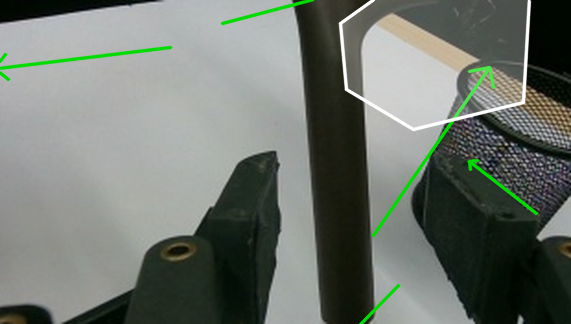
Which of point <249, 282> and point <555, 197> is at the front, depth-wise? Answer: point <249, 282>
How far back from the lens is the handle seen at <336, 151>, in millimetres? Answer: approximately 90 mm
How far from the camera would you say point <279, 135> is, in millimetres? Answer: approximately 317 mm
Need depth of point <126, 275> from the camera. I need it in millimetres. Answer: approximately 220 mm
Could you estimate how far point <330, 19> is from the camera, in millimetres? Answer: approximately 87 mm
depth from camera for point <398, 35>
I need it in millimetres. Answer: approximately 502 mm
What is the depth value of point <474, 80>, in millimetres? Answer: approximately 229 mm
